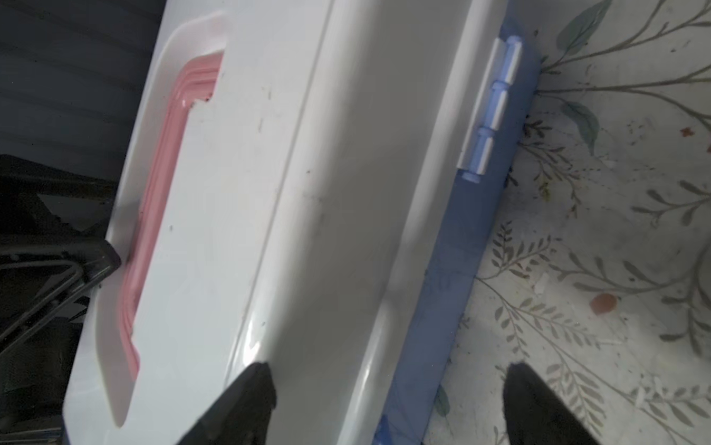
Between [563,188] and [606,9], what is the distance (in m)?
0.082

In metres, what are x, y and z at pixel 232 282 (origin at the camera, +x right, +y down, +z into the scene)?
(-0.036, 0.016, 0.114)

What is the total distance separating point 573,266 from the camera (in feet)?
0.513

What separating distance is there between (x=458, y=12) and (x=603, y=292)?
0.411 feet

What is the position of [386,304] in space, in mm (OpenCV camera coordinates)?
(12, 26, 129)

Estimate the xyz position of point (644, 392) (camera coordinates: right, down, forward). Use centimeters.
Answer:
(11.5, 6.3, 13.7)

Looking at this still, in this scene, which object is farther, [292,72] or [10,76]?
[10,76]

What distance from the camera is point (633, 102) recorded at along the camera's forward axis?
14.0cm

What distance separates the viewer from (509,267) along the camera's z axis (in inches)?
6.97

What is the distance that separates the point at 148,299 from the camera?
0.153 m

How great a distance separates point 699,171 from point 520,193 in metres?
0.070

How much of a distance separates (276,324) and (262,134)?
5.2cm

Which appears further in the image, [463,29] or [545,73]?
[545,73]

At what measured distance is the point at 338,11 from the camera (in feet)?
0.295

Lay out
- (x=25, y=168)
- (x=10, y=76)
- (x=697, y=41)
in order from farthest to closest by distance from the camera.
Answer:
(x=10, y=76) → (x=25, y=168) → (x=697, y=41)

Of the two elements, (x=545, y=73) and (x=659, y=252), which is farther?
(x=545, y=73)

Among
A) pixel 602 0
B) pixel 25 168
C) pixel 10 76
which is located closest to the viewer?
pixel 602 0

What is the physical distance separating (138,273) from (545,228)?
0.631 ft

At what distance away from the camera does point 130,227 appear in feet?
0.620

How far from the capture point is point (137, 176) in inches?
7.35

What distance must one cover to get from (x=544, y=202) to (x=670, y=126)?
5.8cm

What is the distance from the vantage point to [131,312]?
0.177 metres

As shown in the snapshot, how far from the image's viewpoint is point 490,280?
0.184 meters
